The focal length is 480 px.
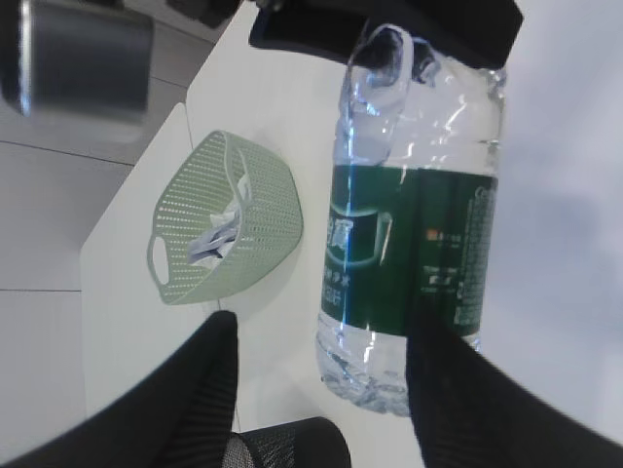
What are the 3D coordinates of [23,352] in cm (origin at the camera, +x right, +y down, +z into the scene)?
(-60.9, 28.3, 101.9)

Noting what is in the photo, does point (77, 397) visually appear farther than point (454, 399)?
Yes

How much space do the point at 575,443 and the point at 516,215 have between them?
1.025ft

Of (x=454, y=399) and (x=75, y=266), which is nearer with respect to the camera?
(x=454, y=399)

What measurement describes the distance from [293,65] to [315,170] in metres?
0.146

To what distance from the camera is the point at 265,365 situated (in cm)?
57.3

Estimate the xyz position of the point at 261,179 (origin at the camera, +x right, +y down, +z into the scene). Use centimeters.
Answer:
(-5.5, -4.1, 51.4)

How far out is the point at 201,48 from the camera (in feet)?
6.054

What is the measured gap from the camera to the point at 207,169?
1.966 feet

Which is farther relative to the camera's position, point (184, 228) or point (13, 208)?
point (13, 208)

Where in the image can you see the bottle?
[420, 215]

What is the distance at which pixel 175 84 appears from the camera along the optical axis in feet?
5.453

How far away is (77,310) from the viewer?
3.706 ft

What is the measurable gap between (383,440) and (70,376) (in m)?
0.871

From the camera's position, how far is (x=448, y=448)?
0.089 m

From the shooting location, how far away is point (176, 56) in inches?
68.38

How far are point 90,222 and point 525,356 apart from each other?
117.5 cm

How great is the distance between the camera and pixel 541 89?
13.81 inches
